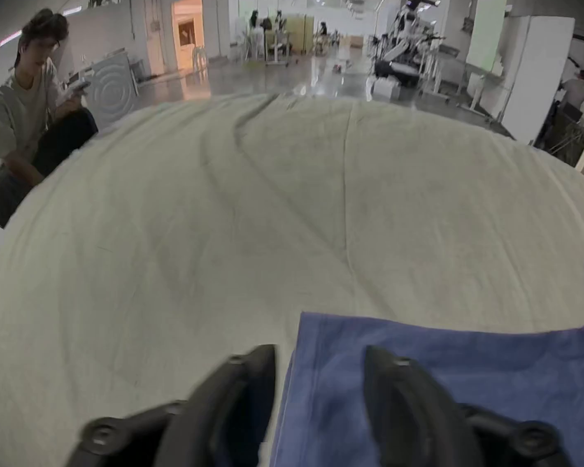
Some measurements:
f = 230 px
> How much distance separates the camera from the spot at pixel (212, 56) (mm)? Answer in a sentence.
The camera is separated from the spot at pixel (212, 56) by 4950 mm.
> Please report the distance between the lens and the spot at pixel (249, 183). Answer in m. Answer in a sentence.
The estimated depth of the spot at pixel (249, 183) from the camera is 0.302 m.
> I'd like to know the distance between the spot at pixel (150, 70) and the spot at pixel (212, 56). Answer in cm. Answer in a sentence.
The distance separating the spot at pixel (150, 70) and the spot at pixel (212, 56) is roughly 179.7 cm.
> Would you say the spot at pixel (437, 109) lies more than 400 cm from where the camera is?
no
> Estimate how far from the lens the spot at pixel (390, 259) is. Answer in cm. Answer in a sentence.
Looking through the camera, the spot at pixel (390, 259) is about 21.1 cm away.
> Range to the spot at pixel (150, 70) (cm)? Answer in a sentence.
Looking through the camera, the spot at pixel (150, 70) is about 476.7 cm away.
